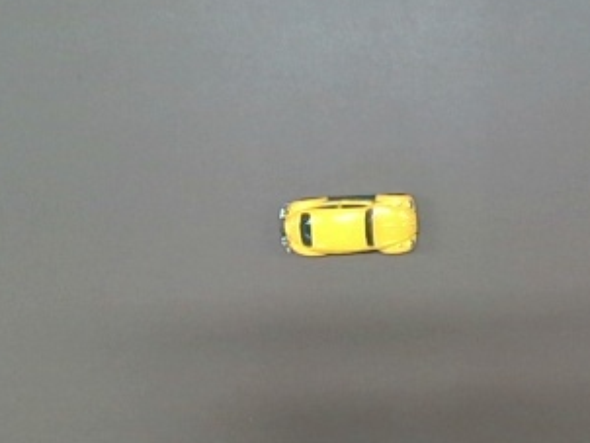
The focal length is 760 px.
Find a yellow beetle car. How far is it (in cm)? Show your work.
Position in the image: (350, 225)
Edge pixels: (282, 227), (417, 223)
Span in pixels = sqrt((417 - 282)**2 + (227 - 223)**2) = 135 px
Actual span ~ 10.6 cm
Depth = focal length * actual span / span in pixels = 760 * 10.6 / 135 = 59.7 cm
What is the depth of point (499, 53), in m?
0.60
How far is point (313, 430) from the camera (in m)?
0.66
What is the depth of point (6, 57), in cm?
59.5
